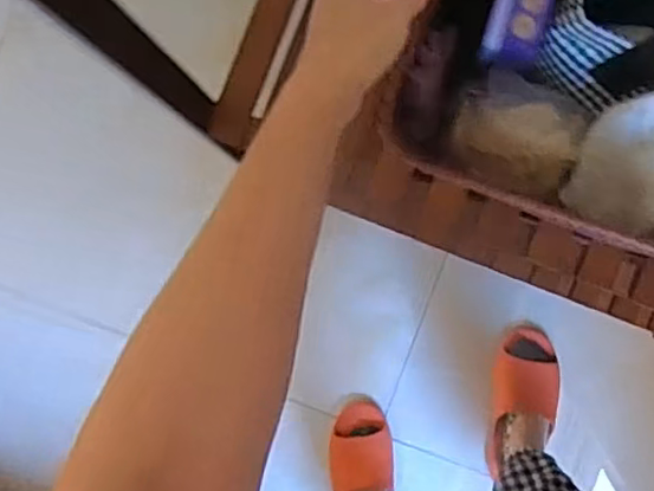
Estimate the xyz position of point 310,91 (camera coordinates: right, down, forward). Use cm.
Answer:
(-0.8, -8.1, 38.4)

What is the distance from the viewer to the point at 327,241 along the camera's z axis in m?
1.181

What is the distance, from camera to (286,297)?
359mm

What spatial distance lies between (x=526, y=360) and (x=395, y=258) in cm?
25.5

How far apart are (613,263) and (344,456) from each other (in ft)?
1.890

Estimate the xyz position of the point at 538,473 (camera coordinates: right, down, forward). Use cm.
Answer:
(27.7, 29.6, 95.6)

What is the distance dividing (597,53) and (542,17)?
0.209 ft

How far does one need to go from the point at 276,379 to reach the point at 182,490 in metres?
0.067

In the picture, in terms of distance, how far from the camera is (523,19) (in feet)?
1.825

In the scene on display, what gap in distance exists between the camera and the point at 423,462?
1189 mm

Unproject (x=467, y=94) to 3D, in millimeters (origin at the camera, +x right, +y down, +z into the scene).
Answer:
(125, -134, 632)

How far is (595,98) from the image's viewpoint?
623 millimetres

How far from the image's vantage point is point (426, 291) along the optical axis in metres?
1.166

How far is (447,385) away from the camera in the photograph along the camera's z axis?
1.203m

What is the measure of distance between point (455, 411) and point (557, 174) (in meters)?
0.675

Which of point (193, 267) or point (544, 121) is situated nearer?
point (193, 267)

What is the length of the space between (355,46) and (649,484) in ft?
3.455

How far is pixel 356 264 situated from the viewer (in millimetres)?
1179

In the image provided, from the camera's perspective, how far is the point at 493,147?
2.001 ft
